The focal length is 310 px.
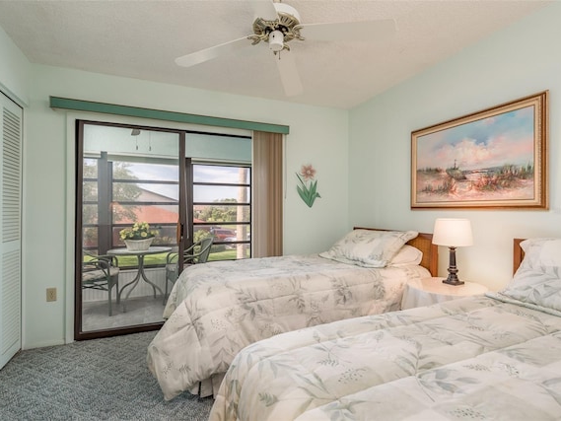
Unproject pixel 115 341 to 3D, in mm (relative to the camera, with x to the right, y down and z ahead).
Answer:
(-1457, 1158, 2710)

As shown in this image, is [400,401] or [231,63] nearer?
[400,401]

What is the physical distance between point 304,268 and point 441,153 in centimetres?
152

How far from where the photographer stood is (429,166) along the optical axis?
278 cm

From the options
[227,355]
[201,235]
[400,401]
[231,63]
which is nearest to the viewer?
[400,401]

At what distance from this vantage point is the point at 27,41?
228 cm

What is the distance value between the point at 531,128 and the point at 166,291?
3296 millimetres

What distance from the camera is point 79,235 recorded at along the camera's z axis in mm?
2768

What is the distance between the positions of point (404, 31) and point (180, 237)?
103 inches

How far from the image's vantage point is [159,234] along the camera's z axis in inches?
121

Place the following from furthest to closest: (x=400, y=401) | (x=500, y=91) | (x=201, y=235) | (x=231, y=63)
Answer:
(x=201, y=235) > (x=231, y=63) > (x=500, y=91) > (x=400, y=401)

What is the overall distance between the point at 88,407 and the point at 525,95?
3.34m

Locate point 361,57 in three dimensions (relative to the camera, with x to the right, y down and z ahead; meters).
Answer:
(0.66, -1.26, 2.59)

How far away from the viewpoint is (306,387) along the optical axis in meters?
0.87

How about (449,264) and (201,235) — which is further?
(201,235)

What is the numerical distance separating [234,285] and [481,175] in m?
1.97

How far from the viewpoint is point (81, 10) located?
1938 mm

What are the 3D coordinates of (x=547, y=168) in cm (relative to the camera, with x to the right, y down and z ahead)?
(164, -26, 196)

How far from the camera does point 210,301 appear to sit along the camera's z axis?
1.90m

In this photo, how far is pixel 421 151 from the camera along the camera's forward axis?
2853 millimetres

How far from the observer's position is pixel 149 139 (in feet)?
9.96

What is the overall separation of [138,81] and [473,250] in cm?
326
